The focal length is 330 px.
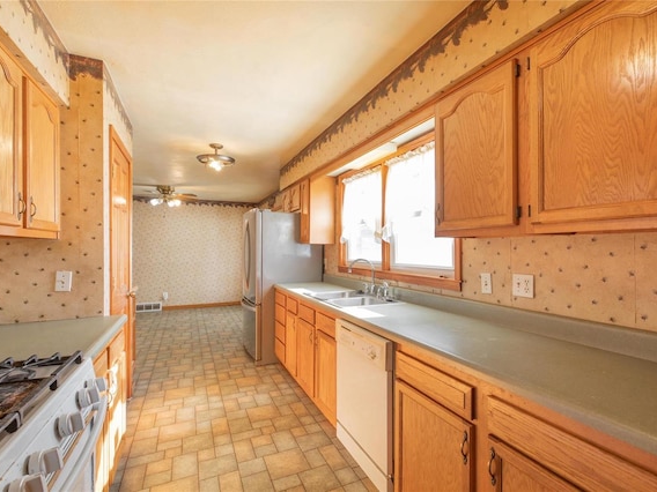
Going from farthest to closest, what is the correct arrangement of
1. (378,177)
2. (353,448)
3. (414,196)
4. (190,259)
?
1. (190,259)
2. (378,177)
3. (414,196)
4. (353,448)

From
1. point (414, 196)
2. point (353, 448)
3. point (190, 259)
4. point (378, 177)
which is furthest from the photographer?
point (190, 259)

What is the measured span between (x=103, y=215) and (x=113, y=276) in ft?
1.66

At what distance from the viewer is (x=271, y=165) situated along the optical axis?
14.5ft

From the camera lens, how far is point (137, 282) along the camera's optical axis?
6712 mm

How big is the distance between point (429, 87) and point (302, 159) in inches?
85.4

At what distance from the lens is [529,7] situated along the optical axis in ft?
3.95

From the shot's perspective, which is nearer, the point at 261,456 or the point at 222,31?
the point at 222,31

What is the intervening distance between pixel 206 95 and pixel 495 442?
2.60 metres

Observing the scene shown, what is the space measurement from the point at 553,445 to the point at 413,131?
1842mm

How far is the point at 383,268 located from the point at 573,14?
79.2 inches

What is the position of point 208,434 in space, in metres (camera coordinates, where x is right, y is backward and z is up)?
(-0.81, -2.28, -1.28)

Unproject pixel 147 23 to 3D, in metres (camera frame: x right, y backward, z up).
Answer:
(-0.88, -1.66, 1.09)

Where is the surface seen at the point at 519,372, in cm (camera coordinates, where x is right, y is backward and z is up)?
(60, -100, -40)

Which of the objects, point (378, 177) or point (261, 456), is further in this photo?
point (378, 177)

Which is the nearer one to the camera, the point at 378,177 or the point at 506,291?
the point at 506,291

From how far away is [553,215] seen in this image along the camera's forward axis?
1.13 m

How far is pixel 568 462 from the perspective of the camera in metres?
0.83

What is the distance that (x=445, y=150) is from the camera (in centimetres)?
160

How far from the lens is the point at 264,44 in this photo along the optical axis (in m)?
1.79

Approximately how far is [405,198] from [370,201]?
1.91 ft

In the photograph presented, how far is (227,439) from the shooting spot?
7.29 ft

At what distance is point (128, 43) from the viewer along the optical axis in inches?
71.9
